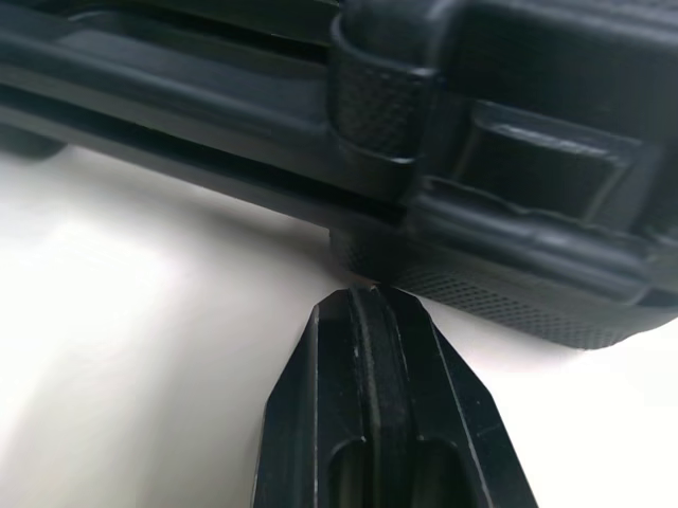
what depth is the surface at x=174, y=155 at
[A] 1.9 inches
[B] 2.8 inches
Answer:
[B] 2.8 inches
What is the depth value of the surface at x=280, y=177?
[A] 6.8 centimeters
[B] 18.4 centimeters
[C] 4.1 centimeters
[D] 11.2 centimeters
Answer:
[A] 6.8 centimeters
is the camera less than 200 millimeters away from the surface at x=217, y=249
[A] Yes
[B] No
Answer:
[A] Yes
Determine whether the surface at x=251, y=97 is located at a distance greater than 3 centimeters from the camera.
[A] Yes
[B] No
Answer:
[A] Yes
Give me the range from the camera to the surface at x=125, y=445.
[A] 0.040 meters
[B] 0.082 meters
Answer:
[B] 0.082 meters
